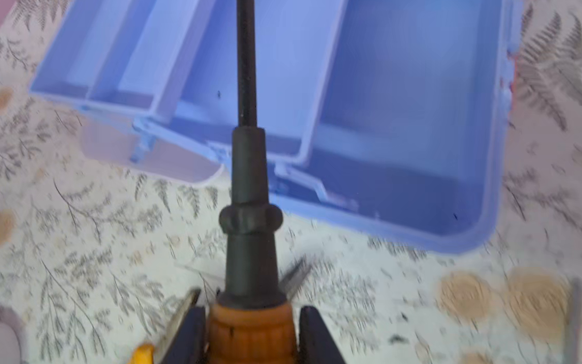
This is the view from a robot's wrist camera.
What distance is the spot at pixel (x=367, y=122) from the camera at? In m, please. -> 0.290 m
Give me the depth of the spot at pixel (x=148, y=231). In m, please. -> 0.323 m
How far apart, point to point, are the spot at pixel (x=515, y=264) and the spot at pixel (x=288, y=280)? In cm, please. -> 15.1 cm
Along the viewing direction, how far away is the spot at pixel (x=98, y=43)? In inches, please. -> 9.8 in
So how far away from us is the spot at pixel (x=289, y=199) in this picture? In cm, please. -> 21.9 cm
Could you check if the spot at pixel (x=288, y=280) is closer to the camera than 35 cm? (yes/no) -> yes
